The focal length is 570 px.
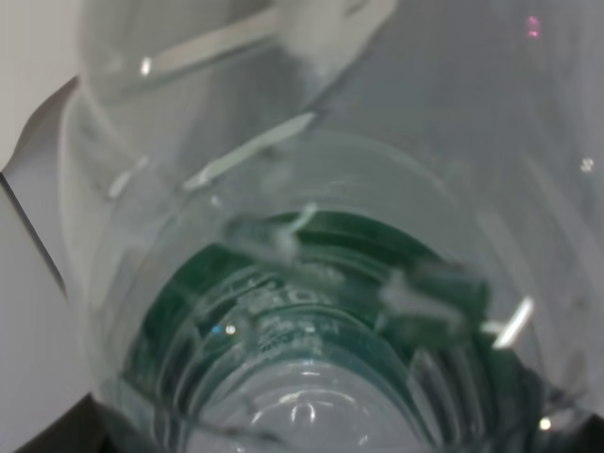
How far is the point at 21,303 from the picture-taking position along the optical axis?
0.34 m

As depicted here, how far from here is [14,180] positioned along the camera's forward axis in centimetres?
34.6

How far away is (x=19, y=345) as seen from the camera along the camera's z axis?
335 mm

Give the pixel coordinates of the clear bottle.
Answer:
(310, 282)

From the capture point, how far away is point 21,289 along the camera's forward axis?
340mm

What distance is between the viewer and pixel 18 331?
0.34 metres
